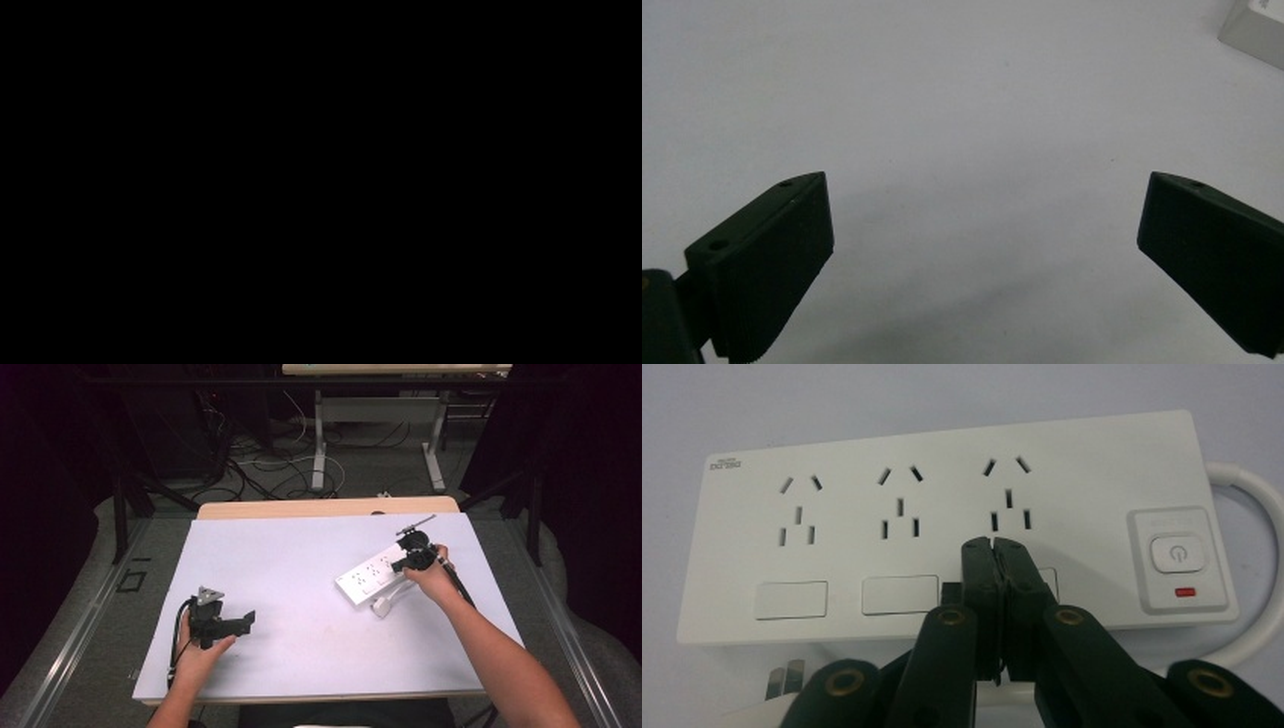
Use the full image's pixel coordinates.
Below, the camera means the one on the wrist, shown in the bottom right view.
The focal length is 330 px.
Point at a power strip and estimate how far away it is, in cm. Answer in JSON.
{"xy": [945, 516], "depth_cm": 13.2}
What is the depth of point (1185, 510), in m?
0.122
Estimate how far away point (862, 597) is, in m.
0.127
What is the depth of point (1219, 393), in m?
0.159
